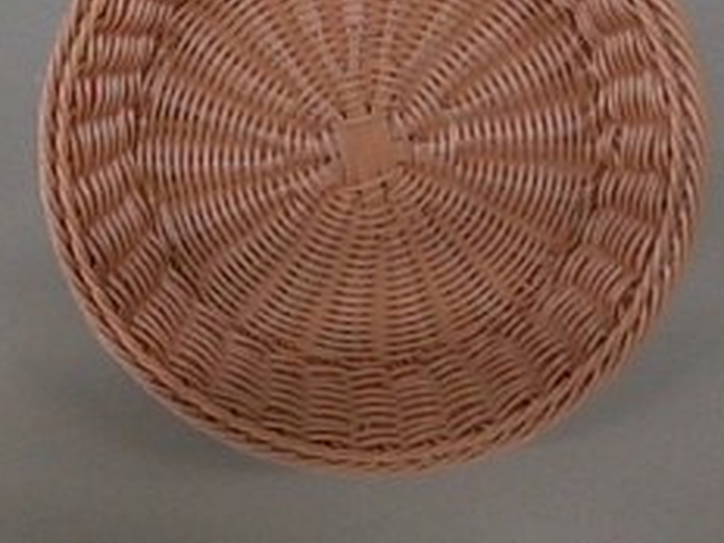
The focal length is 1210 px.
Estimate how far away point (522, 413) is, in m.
0.552
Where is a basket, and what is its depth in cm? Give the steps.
Pixel: (372, 95)
Opposite edges: (42, 145), (703, 145)
Span in pixels = 703 - 42 = 661 px
Actual span: about 28.7 cm
Distance = focal length * actual span / span in pixels = 1210 * 28.7 / 661 = 52.5 cm
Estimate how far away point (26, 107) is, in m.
0.587
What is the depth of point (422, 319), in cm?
58.7
